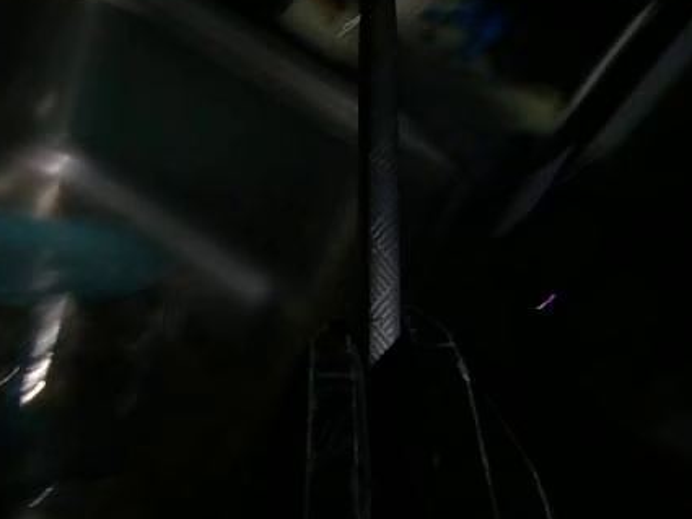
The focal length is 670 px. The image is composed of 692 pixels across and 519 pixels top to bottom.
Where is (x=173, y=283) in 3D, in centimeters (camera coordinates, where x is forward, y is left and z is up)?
(54.3, 14.3, -2.0)

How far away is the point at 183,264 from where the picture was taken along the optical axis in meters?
0.55

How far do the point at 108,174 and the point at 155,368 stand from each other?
17.5 centimetres

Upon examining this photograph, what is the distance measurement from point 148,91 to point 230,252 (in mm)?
145

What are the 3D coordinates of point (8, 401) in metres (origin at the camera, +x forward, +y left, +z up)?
(0.425, 0.221, -0.093)

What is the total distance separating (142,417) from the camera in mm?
462

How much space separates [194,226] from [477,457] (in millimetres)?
507

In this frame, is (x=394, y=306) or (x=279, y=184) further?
(x=279, y=184)

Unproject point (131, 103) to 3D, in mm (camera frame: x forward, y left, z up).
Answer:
(523, 172, 125)

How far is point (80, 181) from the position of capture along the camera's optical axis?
55.4cm

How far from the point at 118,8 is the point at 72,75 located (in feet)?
0.22

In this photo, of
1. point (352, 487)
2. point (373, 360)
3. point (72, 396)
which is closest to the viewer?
point (352, 487)

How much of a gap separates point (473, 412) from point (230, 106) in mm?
465

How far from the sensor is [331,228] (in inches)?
21.13

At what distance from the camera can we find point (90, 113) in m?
0.53

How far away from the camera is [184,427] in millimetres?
471

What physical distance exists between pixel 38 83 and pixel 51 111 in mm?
28

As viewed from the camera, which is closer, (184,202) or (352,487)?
(352,487)

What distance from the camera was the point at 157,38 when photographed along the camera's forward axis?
0.49 m

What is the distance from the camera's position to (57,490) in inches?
15.93

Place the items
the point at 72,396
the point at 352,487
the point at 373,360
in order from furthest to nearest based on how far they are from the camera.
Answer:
the point at 72,396 → the point at 373,360 → the point at 352,487

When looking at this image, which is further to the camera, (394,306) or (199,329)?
(199,329)

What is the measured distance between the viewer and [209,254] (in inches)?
21.89
